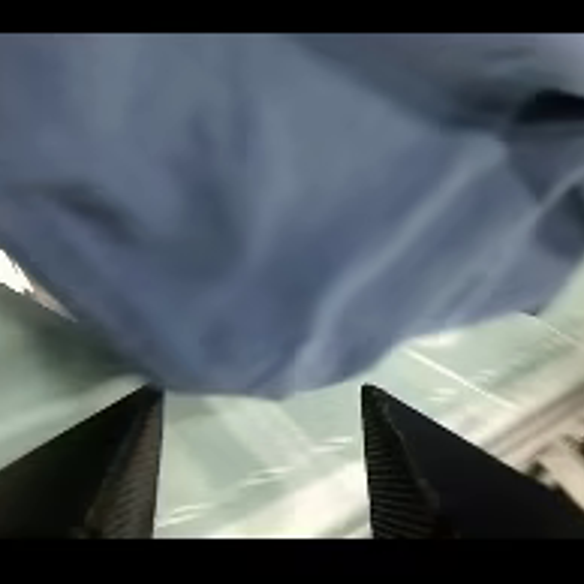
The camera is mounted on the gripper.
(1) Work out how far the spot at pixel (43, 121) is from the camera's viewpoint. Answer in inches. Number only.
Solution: 5
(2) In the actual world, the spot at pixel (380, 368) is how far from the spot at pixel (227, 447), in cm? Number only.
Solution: 7
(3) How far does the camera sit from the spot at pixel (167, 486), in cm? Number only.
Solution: 21
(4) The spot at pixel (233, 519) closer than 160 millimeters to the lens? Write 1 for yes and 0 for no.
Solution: 0
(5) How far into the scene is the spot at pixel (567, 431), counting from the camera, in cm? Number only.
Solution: 53
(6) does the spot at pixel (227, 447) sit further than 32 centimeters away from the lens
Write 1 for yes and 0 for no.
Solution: 0
